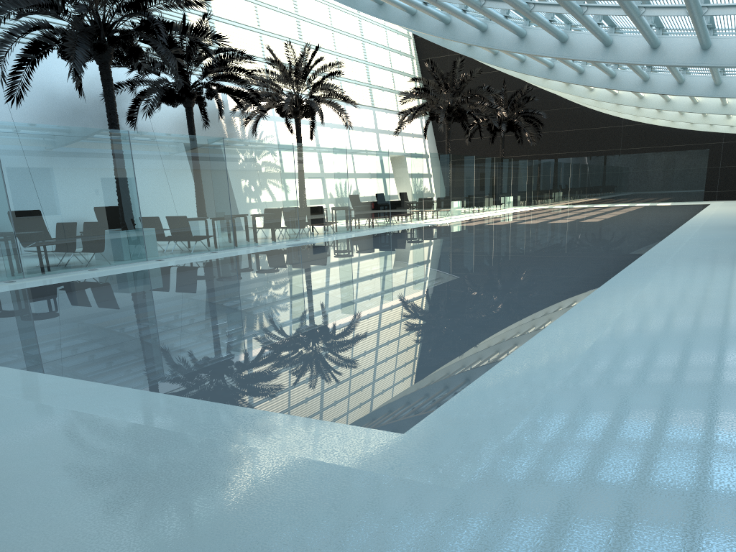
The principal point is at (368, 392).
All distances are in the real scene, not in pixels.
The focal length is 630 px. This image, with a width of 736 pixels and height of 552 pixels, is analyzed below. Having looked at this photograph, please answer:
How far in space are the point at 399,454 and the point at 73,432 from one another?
6.21 ft

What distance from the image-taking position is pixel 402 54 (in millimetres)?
38277

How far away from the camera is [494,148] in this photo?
129ft

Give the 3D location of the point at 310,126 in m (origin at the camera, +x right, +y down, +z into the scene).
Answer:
(-2.40, -11.17, 26.33)

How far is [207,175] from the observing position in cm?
1491

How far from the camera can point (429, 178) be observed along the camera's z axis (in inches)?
996

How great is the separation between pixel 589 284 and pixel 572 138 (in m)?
33.0

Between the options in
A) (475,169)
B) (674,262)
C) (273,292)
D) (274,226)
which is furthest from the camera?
(475,169)

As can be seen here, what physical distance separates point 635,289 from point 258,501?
6.44m

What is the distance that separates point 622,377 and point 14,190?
11025 millimetres

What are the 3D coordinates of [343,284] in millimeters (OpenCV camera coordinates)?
(-367, -1605, 9285)

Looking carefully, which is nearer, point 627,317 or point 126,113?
point 627,317

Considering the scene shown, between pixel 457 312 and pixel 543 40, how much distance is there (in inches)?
413

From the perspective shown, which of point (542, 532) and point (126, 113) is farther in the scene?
point (126, 113)

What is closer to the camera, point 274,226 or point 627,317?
point 627,317

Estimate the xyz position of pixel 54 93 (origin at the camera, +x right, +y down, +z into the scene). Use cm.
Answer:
(-929, -884, 1855)

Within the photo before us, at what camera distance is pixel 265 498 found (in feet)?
8.86

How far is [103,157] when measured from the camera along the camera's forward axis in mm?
12466

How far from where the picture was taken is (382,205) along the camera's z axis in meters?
22.3

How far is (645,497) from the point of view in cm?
258

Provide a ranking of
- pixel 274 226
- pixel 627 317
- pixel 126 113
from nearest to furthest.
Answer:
pixel 627 317 → pixel 274 226 → pixel 126 113

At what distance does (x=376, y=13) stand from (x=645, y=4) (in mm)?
7501

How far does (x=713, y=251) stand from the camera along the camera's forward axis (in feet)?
36.2
